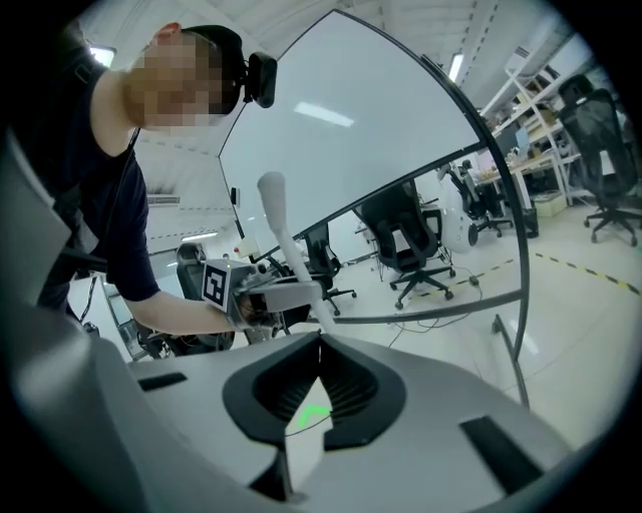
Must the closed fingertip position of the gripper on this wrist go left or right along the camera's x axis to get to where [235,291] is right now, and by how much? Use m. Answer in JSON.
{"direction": "left", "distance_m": 0.111}

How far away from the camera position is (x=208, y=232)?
4.12m

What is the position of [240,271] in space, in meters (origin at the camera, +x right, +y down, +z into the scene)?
(-0.121, 0.026, 0.214)

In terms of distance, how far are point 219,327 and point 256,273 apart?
119 millimetres

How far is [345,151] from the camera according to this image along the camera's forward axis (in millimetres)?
439

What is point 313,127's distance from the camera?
0.47 metres

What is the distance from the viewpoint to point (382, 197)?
1.07 m

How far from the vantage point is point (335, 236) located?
378.5cm

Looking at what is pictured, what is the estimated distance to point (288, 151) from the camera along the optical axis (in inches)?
22.24

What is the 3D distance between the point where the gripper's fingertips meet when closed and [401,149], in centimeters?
48.4

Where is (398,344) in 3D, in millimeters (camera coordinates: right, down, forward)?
(502, 574, 816)

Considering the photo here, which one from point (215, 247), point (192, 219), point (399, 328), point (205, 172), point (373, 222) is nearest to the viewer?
point (399, 328)

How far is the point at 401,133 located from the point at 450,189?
313.7 centimetres

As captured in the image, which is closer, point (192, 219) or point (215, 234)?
point (192, 219)

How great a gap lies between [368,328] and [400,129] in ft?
4.08

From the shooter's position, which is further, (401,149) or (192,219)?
(192,219)

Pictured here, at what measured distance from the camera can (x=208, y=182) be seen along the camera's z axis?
2591mm

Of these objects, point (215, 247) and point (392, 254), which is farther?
point (215, 247)

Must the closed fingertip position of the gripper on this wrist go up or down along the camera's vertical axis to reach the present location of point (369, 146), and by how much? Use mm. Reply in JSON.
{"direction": "up", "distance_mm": 381}

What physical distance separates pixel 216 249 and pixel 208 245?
0.926 ft

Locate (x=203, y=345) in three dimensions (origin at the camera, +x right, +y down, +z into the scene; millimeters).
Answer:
(-769, 603, 761)

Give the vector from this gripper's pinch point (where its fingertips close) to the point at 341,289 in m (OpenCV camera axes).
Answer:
(0.346, 0.494, 2.201)

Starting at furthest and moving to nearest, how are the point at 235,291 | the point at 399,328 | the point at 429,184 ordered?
the point at 429,184, the point at 399,328, the point at 235,291

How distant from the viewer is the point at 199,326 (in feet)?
0.68

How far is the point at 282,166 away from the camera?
608 millimetres

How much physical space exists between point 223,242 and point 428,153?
5.45 m

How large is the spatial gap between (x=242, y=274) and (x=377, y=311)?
1367 millimetres
